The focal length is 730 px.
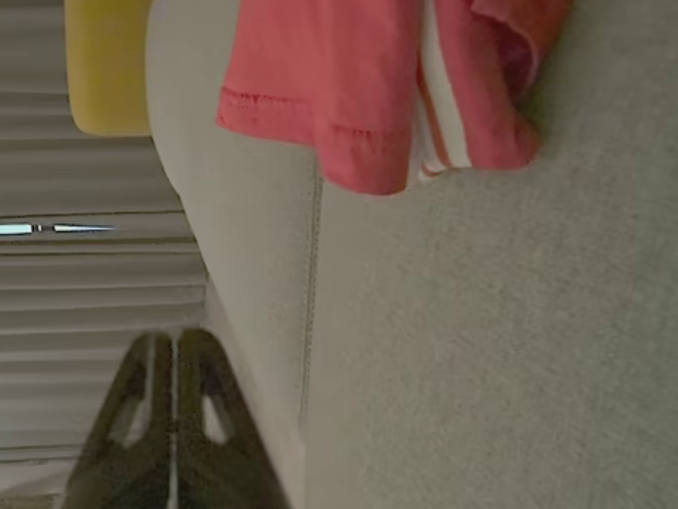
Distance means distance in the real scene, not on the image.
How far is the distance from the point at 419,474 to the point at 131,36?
8.591 feet

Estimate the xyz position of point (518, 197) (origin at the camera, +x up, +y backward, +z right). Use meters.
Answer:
(0.015, -0.210, 0.046)

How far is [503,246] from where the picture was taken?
0.216 m

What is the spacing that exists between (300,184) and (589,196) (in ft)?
1.391

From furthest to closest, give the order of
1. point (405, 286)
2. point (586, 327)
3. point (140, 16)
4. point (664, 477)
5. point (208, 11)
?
point (140, 16), point (208, 11), point (405, 286), point (586, 327), point (664, 477)

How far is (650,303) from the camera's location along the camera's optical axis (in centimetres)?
16.7

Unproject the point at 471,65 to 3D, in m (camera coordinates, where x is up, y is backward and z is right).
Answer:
(0.045, -0.189, 0.030)

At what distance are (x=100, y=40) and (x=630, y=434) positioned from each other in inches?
106.96

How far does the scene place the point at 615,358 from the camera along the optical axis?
0.579 feet

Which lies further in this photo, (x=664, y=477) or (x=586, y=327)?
(x=586, y=327)

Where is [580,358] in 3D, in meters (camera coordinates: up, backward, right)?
(-0.025, -0.186, 0.055)

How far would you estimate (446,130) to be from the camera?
8.03 inches

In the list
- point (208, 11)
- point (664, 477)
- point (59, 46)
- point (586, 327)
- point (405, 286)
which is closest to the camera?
point (664, 477)

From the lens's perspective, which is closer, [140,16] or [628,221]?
[628,221]

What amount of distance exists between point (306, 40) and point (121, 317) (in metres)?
3.819

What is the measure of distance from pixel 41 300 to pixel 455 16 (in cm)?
388.3

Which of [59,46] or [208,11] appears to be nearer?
[208,11]

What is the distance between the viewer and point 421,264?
26.5cm

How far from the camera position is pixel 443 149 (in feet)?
0.684

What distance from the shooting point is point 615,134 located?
0.177m

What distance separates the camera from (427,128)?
209 millimetres

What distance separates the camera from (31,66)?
336.0 cm

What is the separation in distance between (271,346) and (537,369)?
0.494 m
